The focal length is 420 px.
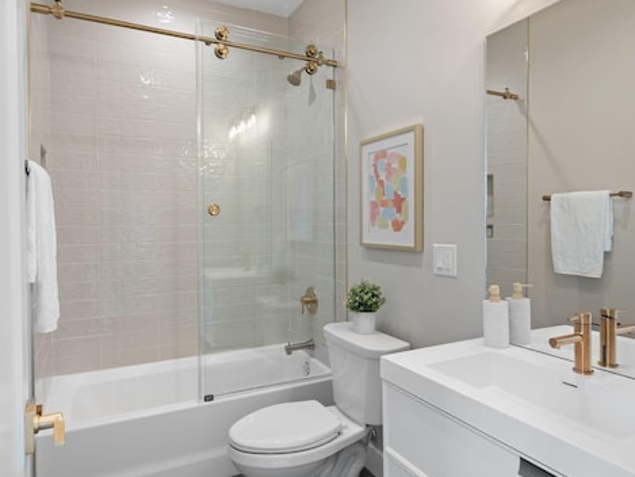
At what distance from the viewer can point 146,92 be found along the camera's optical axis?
8.56ft

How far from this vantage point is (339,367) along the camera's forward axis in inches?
76.2

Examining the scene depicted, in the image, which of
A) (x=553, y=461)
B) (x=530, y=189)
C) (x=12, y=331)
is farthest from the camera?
(x=530, y=189)

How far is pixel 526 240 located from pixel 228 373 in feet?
5.24

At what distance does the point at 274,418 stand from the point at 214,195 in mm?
1144

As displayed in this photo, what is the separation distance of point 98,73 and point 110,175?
614mm

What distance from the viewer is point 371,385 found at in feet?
5.85

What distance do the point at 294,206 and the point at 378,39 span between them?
993 millimetres

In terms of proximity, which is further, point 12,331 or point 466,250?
point 466,250

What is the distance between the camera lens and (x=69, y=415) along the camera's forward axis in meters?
2.19

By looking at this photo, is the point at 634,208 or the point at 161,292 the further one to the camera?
the point at 161,292

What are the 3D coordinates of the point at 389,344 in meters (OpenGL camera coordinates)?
(0.31, -0.45, -1.81)

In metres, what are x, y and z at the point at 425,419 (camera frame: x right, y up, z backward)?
(0.30, -0.50, -1.17)

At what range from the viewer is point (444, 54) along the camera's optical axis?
5.57ft

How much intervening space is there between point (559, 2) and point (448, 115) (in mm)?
513

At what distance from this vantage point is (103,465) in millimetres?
1918

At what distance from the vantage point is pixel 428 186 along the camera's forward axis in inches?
70.9

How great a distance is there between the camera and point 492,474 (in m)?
0.98

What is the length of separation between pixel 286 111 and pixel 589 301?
1782 mm

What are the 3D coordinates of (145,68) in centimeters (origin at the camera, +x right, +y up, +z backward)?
(-109, 108, -259)

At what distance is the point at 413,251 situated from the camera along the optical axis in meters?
1.87

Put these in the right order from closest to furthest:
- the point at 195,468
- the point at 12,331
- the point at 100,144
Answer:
1. the point at 12,331
2. the point at 195,468
3. the point at 100,144

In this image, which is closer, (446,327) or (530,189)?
(530,189)
